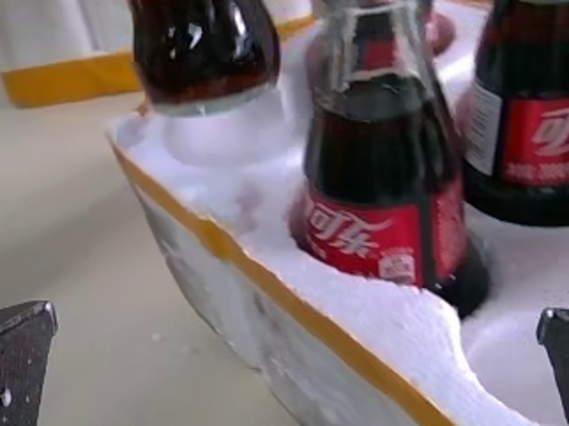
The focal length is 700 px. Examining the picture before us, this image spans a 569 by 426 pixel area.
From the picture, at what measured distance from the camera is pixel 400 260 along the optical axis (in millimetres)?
224

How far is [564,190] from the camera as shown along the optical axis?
9.94 inches

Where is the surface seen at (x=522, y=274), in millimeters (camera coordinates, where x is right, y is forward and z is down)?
(77, 237, 21)

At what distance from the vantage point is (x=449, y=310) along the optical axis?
0.679ft

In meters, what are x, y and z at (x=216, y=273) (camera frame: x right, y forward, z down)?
(-0.026, 0.267, 0.023)

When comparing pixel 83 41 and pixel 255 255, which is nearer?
pixel 255 255

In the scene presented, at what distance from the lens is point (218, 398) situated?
0.30 m

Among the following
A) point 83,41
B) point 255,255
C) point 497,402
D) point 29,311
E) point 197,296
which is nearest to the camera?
point 29,311

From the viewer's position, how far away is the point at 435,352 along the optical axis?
0.19 m

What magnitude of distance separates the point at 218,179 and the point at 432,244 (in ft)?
0.28

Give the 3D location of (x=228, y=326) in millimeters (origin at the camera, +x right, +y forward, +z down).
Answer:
(-23, 287, 47)

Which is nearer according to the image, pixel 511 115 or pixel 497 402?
pixel 497 402

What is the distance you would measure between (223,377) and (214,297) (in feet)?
0.16

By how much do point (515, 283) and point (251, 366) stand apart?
0.12 metres

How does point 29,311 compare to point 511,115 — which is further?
point 511,115

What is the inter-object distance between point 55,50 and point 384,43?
1.269 ft

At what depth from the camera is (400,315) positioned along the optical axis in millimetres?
201

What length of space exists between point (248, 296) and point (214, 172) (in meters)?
0.05

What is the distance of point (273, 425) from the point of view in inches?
11.27

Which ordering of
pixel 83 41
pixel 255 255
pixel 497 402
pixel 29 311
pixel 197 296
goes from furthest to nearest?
1. pixel 83 41
2. pixel 197 296
3. pixel 255 255
4. pixel 497 402
5. pixel 29 311

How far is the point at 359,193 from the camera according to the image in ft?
0.70

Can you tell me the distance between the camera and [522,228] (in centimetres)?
25.8

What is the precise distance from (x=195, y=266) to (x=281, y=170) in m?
0.05
